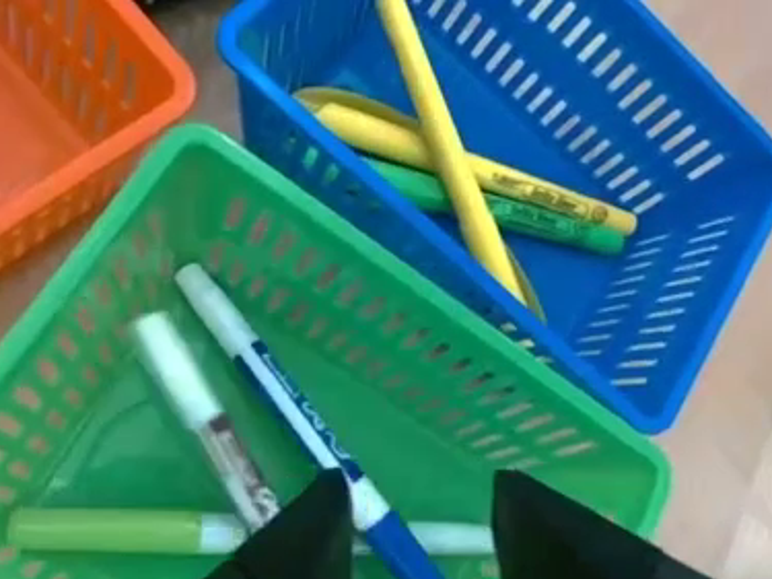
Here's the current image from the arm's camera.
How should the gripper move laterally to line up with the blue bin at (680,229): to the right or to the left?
Right.
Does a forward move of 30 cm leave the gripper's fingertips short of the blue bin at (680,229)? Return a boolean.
False
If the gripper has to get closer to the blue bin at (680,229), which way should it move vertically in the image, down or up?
Up.
